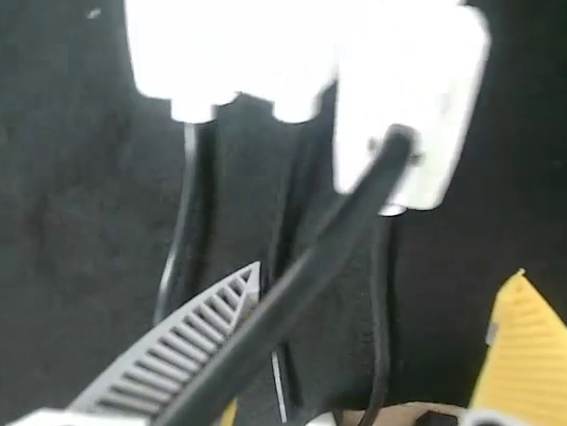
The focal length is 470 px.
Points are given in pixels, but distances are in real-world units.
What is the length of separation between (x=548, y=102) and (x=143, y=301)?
0.157 meters

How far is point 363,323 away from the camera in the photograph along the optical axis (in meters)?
0.184

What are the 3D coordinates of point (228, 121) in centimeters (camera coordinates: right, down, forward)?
(-1.8, -3.0, 15.2)

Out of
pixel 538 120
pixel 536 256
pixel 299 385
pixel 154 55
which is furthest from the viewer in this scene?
pixel 299 385

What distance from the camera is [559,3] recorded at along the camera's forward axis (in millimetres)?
137

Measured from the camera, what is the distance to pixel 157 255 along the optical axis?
0.567 ft

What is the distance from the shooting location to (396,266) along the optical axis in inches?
6.81

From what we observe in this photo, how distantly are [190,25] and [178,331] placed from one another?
7.6cm

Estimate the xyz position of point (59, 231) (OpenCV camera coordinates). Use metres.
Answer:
(-0.080, 0.006, 0.170)

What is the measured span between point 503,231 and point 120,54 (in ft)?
0.460

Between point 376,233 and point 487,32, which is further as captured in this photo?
point 376,233

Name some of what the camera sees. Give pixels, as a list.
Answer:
- black cable (311, 260)

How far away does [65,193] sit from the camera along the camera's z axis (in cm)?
16.4

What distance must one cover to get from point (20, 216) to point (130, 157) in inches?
1.85

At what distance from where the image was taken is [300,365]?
0.193 meters

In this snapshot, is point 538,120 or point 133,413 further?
point 538,120

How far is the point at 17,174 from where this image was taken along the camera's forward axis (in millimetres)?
161

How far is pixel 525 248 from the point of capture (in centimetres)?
16.9
